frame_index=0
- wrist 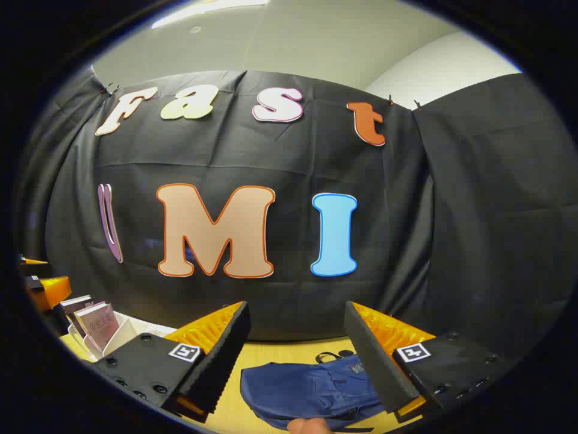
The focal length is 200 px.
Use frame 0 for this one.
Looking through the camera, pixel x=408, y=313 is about 22 in away.
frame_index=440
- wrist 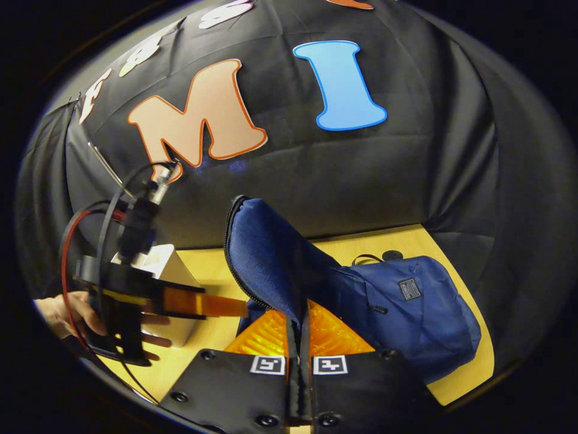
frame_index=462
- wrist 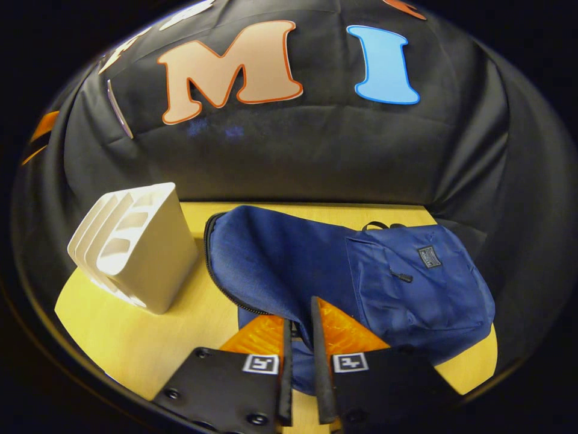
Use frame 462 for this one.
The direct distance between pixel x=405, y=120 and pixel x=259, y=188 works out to 17 in.
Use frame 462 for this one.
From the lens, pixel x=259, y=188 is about 20 in away.
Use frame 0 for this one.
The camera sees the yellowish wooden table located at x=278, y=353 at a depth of 19 in.
